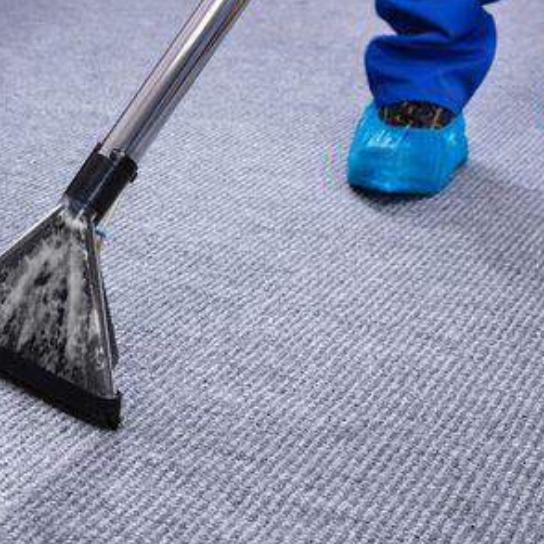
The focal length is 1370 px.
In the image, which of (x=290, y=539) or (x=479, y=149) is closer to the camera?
(x=290, y=539)

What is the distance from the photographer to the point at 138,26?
210cm

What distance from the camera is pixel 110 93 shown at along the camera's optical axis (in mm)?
1707

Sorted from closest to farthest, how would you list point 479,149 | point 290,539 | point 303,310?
point 290,539 → point 303,310 → point 479,149

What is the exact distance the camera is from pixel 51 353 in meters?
0.90

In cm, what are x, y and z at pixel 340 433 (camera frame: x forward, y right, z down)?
(90, 5, 11)

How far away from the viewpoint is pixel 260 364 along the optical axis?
3.26 feet

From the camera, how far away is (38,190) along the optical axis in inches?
52.7

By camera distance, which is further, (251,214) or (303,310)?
(251,214)

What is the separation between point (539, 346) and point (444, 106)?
1.39ft

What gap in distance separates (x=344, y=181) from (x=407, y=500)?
63 cm

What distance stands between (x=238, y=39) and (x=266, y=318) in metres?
1.04

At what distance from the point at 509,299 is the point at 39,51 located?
39.3 inches

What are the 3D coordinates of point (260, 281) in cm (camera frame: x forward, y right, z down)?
(115, -1, 1)

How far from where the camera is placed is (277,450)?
34.6 inches

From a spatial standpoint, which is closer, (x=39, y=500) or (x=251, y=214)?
(x=39, y=500)

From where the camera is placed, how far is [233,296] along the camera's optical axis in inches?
43.8

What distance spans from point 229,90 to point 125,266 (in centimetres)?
64

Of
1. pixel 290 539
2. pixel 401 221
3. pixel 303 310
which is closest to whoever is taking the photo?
pixel 290 539

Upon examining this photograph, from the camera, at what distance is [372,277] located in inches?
45.7

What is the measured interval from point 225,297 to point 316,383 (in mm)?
164

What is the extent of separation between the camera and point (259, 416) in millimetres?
920

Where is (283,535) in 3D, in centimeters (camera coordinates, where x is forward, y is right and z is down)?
(79, 1, 15)
